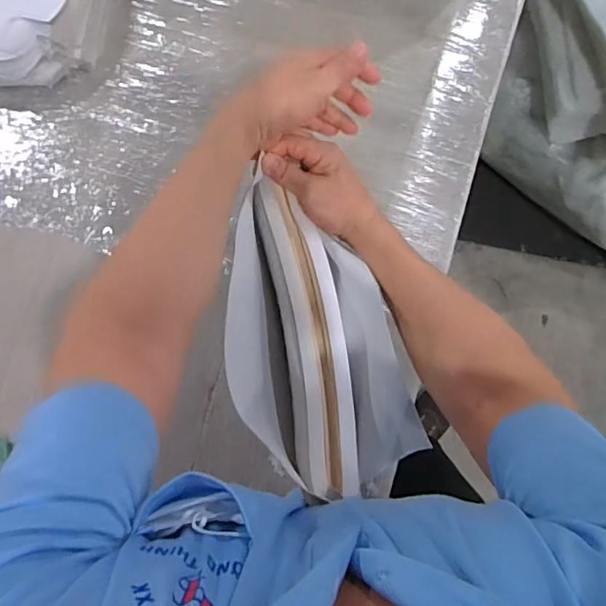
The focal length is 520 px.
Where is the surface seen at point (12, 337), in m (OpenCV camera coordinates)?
(-0.440, 0.052, 0.783)

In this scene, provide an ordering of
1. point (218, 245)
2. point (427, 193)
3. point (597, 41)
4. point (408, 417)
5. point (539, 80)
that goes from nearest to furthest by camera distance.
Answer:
1. point (218, 245)
2. point (408, 417)
3. point (427, 193)
4. point (597, 41)
5. point (539, 80)

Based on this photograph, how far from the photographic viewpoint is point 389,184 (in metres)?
0.77

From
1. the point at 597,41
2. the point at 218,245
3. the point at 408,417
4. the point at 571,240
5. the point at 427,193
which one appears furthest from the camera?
the point at 571,240

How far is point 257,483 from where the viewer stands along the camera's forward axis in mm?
708

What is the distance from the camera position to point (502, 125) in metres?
1.32

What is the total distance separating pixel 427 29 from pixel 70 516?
2.576 feet

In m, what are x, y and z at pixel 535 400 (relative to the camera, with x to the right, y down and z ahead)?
(0.194, 0.081, 0.432)

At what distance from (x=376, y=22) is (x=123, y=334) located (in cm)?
66.1

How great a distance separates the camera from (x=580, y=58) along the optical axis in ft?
3.58

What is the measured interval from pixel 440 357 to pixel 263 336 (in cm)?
18.8

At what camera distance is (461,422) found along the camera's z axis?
0.46m

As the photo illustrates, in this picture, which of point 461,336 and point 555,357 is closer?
point 461,336

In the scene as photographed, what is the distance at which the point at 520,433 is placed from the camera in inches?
15.11

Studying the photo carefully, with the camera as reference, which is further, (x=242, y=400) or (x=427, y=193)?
(x=427, y=193)

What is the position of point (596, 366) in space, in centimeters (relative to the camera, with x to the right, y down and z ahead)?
(79.3, 17.1, 140.0)

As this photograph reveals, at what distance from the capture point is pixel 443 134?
2.514ft

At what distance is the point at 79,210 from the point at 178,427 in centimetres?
36.1

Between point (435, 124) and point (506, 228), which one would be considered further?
point (506, 228)

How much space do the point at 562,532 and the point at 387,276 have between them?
279mm

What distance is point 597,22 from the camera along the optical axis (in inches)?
41.18

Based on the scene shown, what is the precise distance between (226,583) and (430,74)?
734mm

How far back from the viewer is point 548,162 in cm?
127.3
